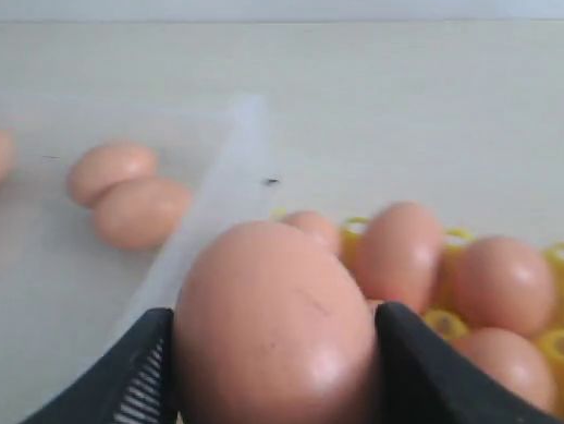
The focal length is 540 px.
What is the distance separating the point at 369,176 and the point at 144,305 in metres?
0.173

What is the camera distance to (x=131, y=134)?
0.364 meters

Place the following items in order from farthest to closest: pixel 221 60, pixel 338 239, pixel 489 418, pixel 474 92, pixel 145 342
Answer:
pixel 221 60
pixel 474 92
pixel 338 239
pixel 145 342
pixel 489 418

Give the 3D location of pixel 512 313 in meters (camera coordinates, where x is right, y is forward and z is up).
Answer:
(0.093, 0.222, -0.041)

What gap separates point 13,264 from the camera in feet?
1.132

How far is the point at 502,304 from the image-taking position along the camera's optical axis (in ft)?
0.727

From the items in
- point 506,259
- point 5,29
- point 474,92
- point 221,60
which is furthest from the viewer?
point 5,29

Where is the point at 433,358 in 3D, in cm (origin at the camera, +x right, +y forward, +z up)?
(2.5, 9.2, -2.4)

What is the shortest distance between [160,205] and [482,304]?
0.180 m

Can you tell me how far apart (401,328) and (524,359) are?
4.70 inches

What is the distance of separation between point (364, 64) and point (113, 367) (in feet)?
1.210

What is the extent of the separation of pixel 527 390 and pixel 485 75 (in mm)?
260

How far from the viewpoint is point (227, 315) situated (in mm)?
98

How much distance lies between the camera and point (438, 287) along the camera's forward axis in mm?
243

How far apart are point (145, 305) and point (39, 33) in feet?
1.268

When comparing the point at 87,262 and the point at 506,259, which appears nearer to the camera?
the point at 506,259

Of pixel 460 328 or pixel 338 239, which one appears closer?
pixel 460 328

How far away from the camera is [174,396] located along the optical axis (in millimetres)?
110

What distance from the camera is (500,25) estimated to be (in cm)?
42.4

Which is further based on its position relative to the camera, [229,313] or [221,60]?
[221,60]

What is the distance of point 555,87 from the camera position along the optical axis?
1.229ft

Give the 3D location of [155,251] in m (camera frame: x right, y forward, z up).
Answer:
(-0.080, 0.336, -0.025)

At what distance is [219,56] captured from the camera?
451 millimetres
